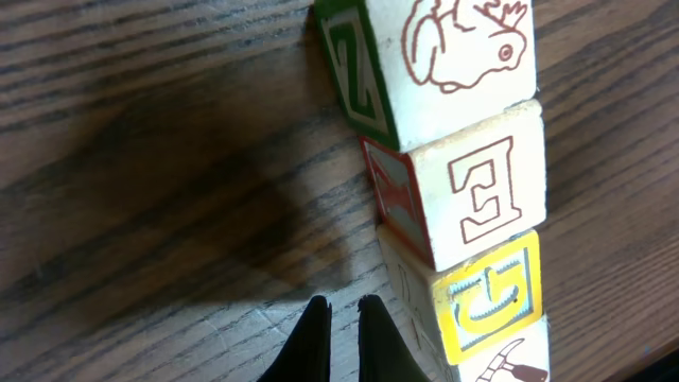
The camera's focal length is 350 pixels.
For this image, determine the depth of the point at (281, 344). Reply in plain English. The image puts the point at (281, 344) at a depth of 10.7 centimeters.
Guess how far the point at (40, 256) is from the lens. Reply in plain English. The distance between the camera and the point at (40, 256) comes out to 7.8 centimeters.
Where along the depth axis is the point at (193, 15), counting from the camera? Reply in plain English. The point at (193, 15) lies at roughly 7.1 centimeters from the camera.
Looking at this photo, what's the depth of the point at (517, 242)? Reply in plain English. The depth of the point at (517, 242) is 7.9 centimeters.
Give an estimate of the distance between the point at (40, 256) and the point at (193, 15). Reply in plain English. The segment joining the point at (40, 256) and the point at (193, 15) has a length of 6.4 centimeters.
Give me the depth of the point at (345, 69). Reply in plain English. The z-distance from the camera to the point at (345, 69) is 7.3 centimeters.
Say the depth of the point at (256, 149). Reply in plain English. From where the picture was taken, the point at (256, 149) is about 8.4 centimeters away.
